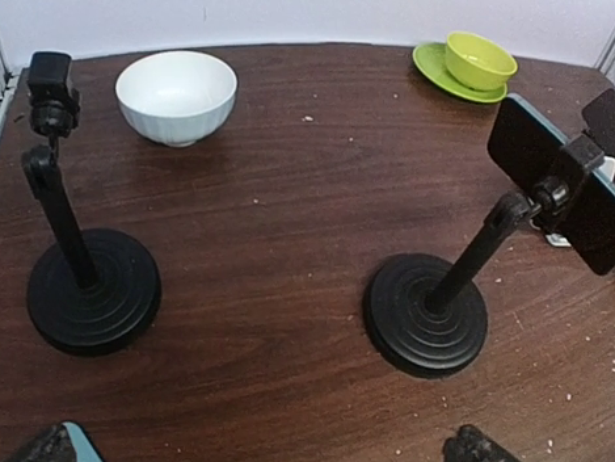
Prompt: If you had to move the phone stand at pixel (95, 284) by hand to line it up with the gripper, which sideways direction in the image would you move it?
Response: Right.

Prompt: After the gripper moves 90 cm in its pointing direction, are the fingertips beyond the point level with the white bowl at pixel (176, 96)?
Response: Yes.

Prompt: Which horizontal direction, as seen in the wrist camera image, should the white bowl at pixel (176, 96) be moved so it's aligned with the gripper?
Response: Right.

Prompt: Considering only up and down in the image, which one takes the gripper away from the white bowl at pixel (176, 96)?
Response: Down.

